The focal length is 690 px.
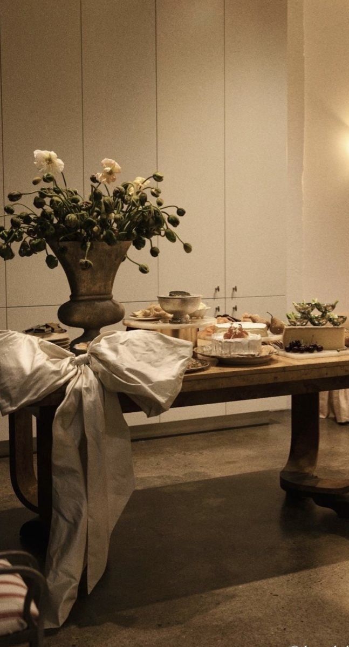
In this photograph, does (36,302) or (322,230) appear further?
(322,230)

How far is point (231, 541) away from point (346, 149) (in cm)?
363

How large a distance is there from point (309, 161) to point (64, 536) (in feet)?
13.1

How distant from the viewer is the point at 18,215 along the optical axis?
2.56m

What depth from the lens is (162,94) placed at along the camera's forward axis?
4.65m

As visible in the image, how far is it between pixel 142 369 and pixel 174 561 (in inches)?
39.0

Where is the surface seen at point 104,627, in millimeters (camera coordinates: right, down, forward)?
(-232, 1014, 2309)

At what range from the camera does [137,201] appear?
258 centimetres

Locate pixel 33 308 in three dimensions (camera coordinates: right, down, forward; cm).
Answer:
(-89, -9, 439)

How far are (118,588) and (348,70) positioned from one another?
14.8 ft

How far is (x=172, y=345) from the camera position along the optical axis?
2.37 meters

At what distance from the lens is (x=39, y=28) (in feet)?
14.0

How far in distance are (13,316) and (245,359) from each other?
222 centimetres

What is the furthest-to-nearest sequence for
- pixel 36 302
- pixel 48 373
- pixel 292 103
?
pixel 292 103
pixel 36 302
pixel 48 373

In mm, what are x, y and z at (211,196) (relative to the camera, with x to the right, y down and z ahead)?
(257, -892, 4844)

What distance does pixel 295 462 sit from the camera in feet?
11.6

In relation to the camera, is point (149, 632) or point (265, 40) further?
point (265, 40)

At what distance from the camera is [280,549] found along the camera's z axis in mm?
2918

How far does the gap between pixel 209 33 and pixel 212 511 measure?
126 inches

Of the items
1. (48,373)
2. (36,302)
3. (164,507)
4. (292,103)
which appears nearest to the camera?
(48,373)

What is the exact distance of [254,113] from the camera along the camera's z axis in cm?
494

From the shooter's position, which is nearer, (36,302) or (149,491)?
(149,491)

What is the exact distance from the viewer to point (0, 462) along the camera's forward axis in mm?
4309
